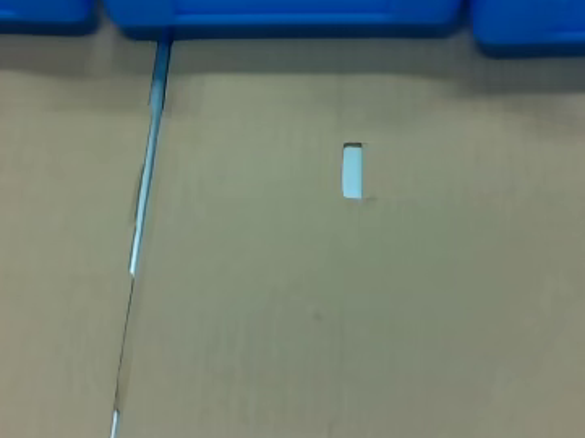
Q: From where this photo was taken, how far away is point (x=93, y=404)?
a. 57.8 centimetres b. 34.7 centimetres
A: b. 34.7 centimetres
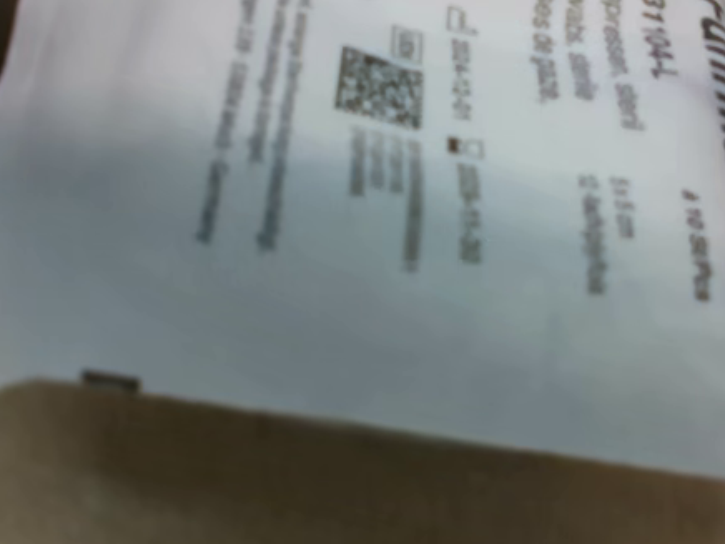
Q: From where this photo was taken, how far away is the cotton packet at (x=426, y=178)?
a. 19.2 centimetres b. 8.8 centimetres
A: b. 8.8 centimetres
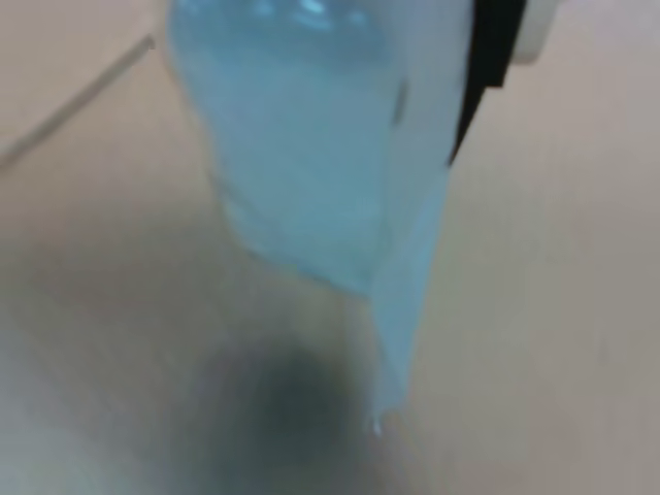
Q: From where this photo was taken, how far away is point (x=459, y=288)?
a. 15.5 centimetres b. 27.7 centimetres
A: a. 15.5 centimetres
